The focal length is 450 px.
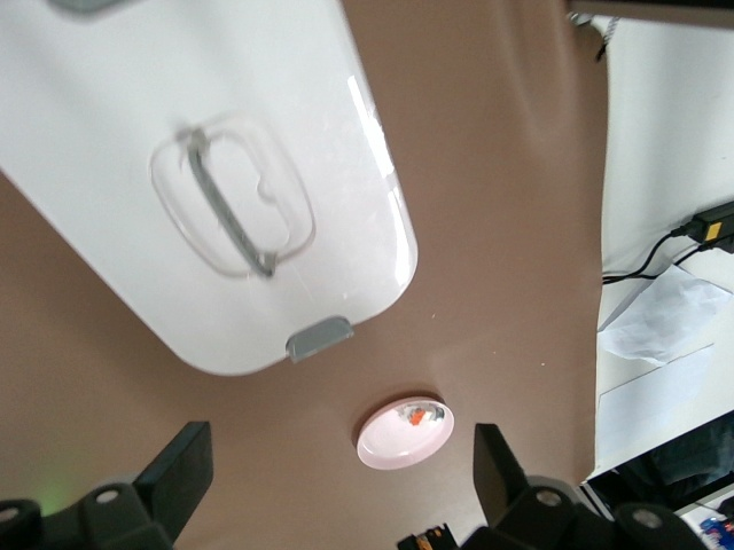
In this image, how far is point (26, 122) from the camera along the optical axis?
263 mm

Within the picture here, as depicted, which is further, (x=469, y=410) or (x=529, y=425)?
(x=529, y=425)

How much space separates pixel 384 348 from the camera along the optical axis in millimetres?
683

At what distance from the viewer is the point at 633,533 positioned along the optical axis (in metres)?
0.09

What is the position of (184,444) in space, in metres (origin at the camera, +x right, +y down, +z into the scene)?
(-0.056, 0.049, 0.132)

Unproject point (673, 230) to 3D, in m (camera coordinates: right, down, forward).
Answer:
(0.502, -0.081, 0.730)

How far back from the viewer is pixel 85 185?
11.51 inches

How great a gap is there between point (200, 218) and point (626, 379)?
0.98 m

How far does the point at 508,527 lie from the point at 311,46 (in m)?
0.29

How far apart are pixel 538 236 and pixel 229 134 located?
486 millimetres

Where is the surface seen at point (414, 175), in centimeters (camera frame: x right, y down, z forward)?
(5.2, -12.4, 53.1)

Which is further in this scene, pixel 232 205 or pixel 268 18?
pixel 232 205

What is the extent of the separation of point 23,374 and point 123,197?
0.37m

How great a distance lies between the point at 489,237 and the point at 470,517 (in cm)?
82.3

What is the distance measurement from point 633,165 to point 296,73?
540 mm

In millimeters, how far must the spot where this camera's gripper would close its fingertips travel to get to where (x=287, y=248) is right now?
225

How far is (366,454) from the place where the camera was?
2.628 ft

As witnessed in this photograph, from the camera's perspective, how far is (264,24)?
271mm

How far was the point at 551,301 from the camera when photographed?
0.74m

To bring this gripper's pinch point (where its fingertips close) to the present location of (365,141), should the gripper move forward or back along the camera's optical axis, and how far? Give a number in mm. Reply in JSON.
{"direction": "forward", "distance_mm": 167}

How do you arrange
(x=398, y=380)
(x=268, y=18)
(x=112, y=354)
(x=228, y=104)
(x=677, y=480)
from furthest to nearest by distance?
(x=677, y=480) → (x=398, y=380) → (x=112, y=354) → (x=228, y=104) → (x=268, y=18)

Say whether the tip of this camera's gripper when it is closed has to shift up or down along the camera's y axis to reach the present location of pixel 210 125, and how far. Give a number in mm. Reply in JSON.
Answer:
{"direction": "up", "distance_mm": 165}

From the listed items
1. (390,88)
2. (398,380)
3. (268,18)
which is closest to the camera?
(268,18)

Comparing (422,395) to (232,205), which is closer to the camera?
(232,205)

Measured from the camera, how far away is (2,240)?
43.7 centimetres

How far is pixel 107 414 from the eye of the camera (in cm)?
59.6

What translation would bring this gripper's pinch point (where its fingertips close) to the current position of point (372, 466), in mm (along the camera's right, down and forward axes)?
(13, 284, 655)
